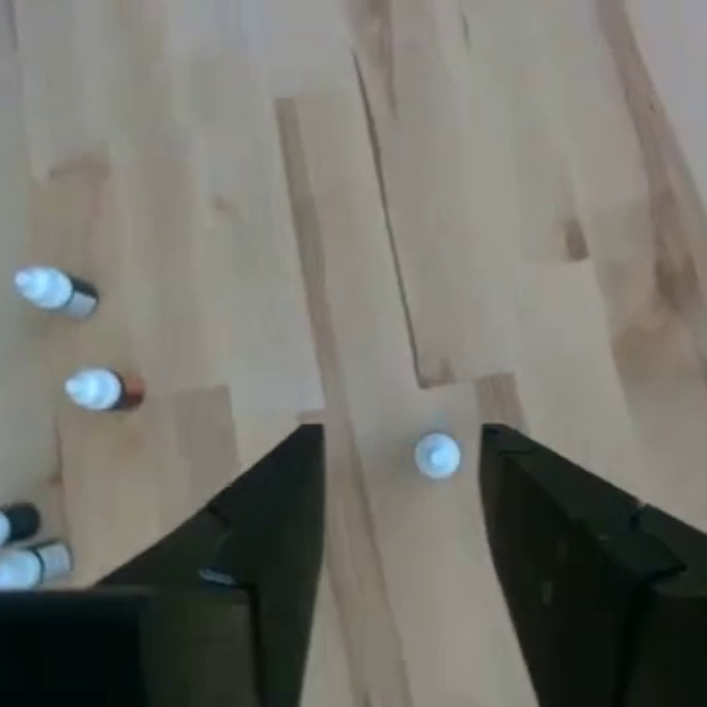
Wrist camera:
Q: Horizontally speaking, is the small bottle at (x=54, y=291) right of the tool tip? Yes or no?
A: no
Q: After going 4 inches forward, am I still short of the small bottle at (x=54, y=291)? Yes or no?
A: yes
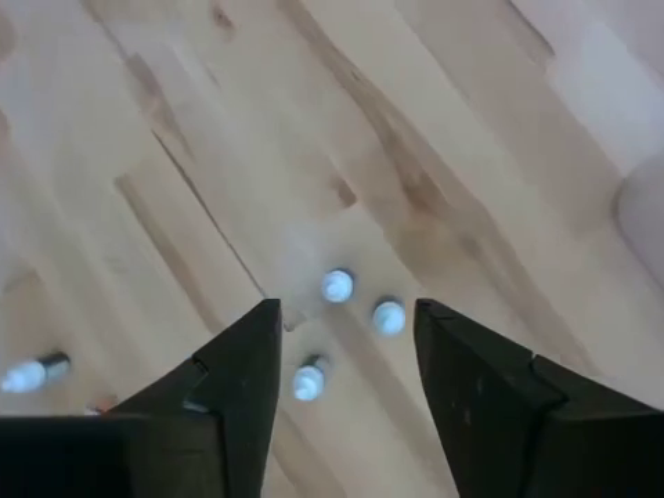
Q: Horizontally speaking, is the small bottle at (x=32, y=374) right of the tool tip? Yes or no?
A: no
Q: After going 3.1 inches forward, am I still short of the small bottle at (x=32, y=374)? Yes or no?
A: yes
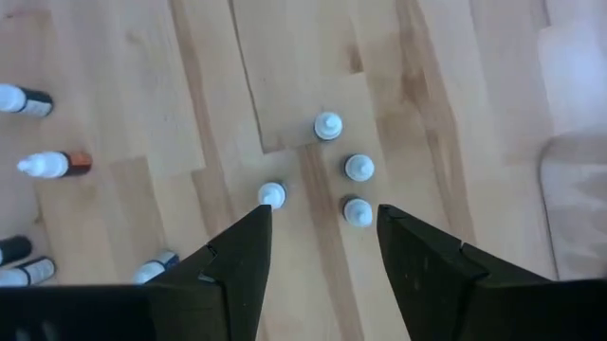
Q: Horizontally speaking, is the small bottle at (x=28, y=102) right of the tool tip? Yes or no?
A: no
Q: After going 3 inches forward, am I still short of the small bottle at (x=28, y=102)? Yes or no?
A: yes
